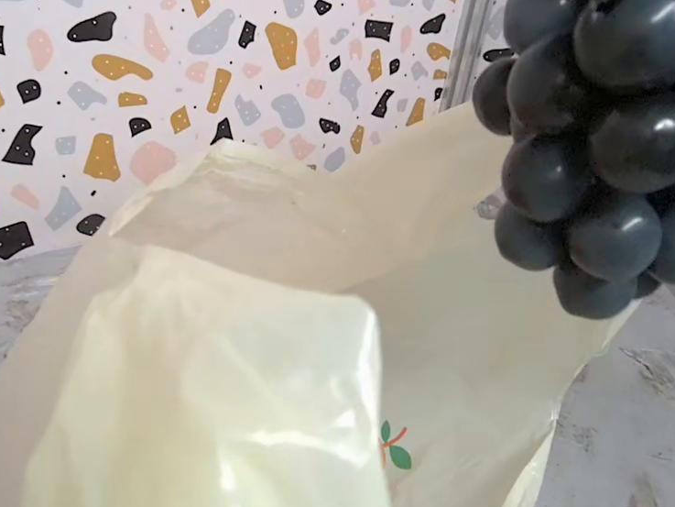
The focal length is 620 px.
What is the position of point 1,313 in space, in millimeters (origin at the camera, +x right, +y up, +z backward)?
(-293, -48, -520)

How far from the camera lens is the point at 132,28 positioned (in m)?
0.604

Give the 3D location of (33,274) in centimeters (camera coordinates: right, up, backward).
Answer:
(-29.2, -1.9, -57.5)

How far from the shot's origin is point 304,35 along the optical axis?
0.747 meters

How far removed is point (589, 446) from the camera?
53.0cm

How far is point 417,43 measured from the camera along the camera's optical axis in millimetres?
882

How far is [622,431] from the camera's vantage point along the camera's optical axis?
21.77 inches

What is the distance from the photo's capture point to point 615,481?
50.2 centimetres

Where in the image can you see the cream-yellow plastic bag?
(241, 424)

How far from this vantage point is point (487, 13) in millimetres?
908

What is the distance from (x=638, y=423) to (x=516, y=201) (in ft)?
1.670

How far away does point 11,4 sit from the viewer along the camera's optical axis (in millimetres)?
522
